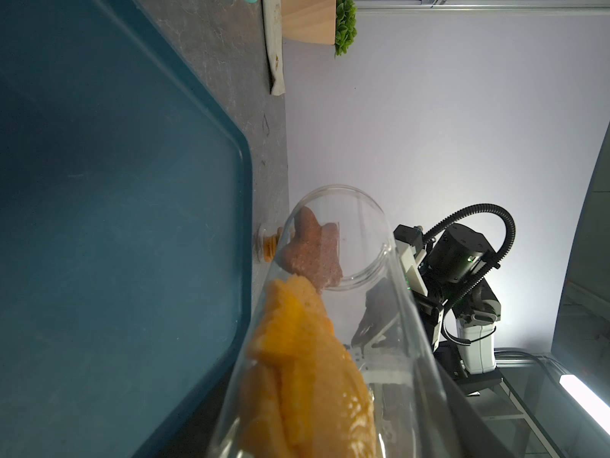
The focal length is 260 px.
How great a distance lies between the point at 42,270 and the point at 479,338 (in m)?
0.512

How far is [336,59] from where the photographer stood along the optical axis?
25.92 inches

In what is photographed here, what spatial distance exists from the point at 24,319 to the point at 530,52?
97.7cm

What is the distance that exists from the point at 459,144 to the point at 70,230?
0.829 m

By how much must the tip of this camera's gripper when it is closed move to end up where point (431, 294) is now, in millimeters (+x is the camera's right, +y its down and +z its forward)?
(151, 28, 217)

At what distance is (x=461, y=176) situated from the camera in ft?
2.368

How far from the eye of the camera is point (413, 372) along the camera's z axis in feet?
0.218

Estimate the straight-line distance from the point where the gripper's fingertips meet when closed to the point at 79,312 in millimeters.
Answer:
101

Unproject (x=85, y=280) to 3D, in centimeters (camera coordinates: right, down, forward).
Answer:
(-8.9, 2.0, 11.4)

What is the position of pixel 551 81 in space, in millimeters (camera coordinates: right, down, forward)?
(665, -373, 632)

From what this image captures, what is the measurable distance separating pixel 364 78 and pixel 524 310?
883mm

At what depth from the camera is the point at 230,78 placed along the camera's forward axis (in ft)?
0.918

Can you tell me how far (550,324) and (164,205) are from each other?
1.204 meters

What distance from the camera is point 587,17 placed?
583 millimetres

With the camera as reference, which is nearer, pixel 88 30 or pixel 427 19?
pixel 88 30

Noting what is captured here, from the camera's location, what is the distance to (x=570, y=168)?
0.692m

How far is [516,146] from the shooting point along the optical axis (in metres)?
0.687

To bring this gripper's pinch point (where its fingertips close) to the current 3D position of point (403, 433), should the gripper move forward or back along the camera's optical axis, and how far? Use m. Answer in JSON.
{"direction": "back", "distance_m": 0.038}

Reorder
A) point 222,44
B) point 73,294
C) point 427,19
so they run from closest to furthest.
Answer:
point 73,294
point 222,44
point 427,19

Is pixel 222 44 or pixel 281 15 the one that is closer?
pixel 222 44

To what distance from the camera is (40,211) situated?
0.317 ft

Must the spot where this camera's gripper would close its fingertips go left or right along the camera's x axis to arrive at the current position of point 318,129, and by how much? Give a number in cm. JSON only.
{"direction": "right", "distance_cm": 3.2}

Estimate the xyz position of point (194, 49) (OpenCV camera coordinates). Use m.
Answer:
(-0.083, -0.129, 0.203)

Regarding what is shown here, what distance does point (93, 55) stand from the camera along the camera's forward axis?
0.115m

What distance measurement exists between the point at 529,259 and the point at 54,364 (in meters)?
1.063

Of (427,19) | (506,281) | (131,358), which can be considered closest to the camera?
(131,358)

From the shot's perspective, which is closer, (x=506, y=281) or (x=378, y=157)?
(x=378, y=157)
